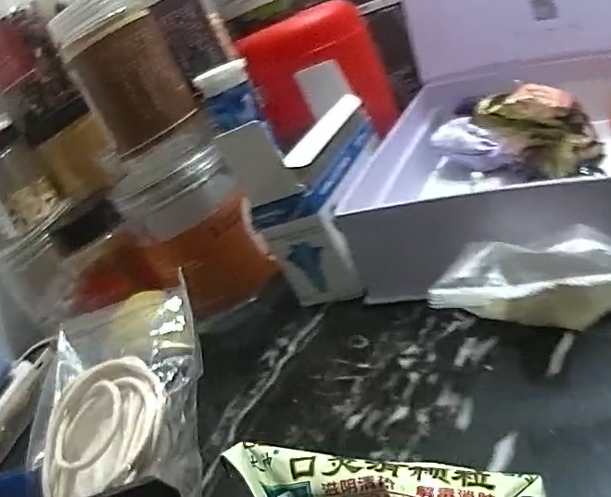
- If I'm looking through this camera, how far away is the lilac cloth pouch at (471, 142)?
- 38.7cm
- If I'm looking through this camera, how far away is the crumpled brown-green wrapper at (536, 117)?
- 31.7cm
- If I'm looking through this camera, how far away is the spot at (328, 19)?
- 38.6cm
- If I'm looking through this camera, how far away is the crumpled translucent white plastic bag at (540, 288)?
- 20.7cm
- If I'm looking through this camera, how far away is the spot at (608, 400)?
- 19.5cm
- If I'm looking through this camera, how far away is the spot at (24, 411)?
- 38.0cm
